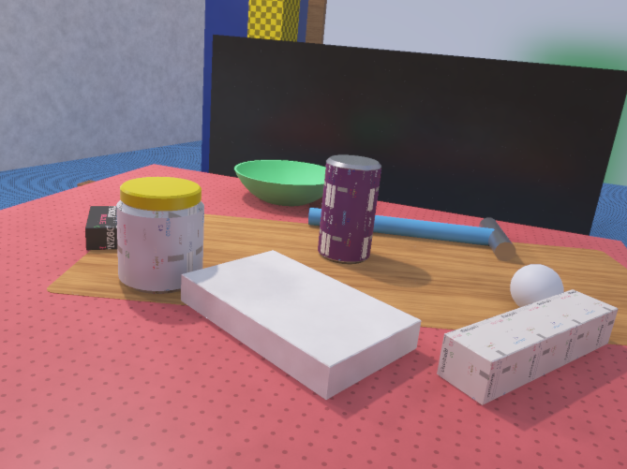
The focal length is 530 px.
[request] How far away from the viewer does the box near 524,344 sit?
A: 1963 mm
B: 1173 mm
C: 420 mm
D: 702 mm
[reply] C: 420 mm
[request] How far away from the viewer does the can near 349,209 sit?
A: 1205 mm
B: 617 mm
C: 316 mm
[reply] B: 617 mm
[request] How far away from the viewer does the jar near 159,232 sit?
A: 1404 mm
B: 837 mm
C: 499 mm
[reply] C: 499 mm
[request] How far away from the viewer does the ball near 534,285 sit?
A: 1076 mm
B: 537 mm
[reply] B: 537 mm
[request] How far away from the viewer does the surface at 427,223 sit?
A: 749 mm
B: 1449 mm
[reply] A: 749 mm
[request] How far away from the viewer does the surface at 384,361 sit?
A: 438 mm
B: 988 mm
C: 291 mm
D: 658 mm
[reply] A: 438 mm
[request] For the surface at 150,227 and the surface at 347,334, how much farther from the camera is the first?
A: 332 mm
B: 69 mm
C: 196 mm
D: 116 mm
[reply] B: 69 mm
